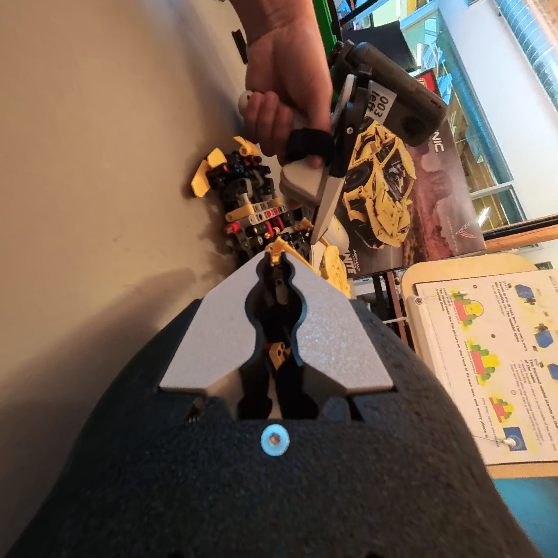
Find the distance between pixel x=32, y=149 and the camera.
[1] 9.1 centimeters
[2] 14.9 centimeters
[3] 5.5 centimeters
[1]
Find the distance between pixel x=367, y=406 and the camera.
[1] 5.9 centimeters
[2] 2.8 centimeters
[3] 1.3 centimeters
[1]
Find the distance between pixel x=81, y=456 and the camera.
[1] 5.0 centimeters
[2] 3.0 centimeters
[1]
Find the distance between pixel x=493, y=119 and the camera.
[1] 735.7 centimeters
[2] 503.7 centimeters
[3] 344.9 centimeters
[3]
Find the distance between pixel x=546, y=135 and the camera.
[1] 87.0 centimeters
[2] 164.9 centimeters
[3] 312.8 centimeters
[3]
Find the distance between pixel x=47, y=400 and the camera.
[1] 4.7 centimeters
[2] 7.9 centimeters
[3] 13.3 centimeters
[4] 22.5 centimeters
[2]
